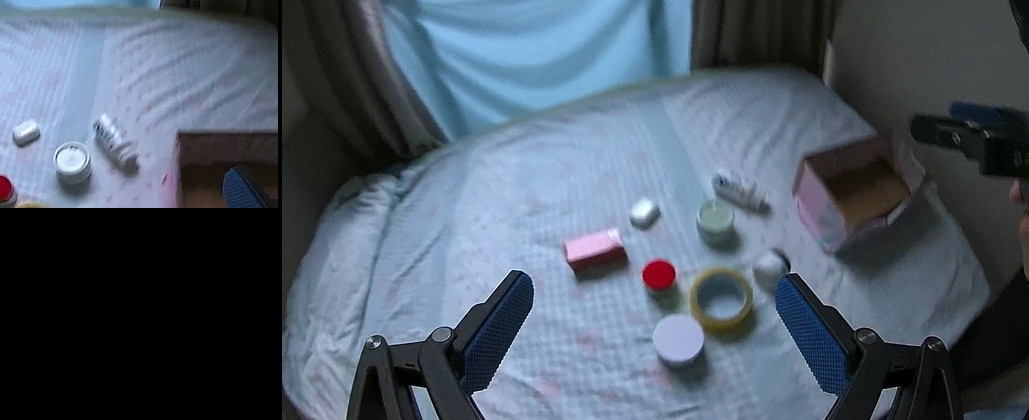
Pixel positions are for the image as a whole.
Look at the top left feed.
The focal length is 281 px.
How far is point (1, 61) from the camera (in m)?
0.751
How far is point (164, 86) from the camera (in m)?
0.644
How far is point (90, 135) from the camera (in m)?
0.569
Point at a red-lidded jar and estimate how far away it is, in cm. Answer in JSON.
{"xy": [1, 187], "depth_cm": 45.3}
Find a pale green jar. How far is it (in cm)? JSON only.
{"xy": [73, 160], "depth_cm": 48.9}
